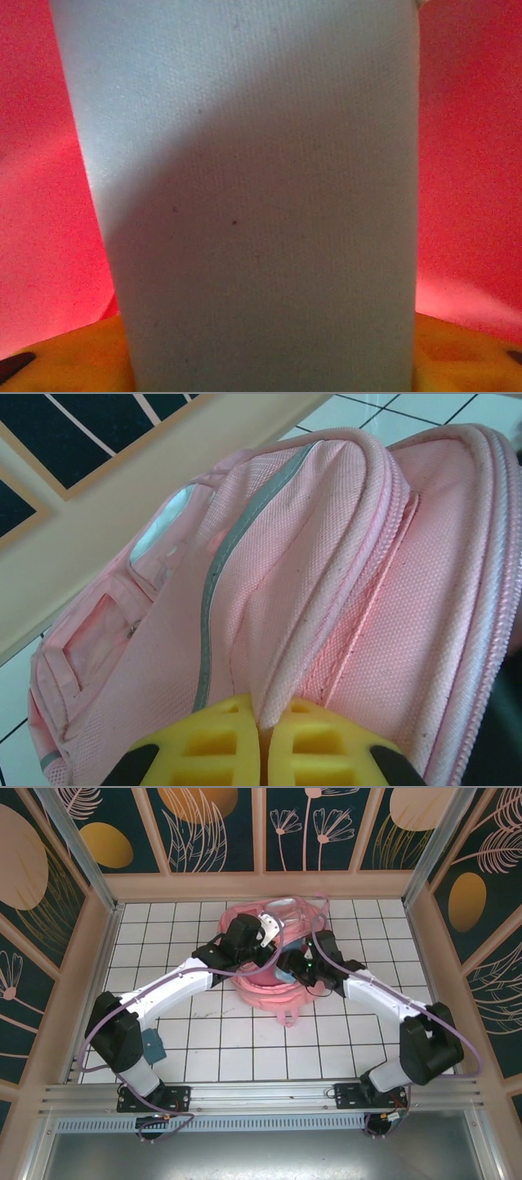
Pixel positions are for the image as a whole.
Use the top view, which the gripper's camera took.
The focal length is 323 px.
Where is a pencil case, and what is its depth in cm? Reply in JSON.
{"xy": [245, 204], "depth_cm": 5.3}
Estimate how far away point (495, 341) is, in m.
0.065
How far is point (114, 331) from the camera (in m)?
0.073
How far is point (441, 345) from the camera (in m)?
0.067
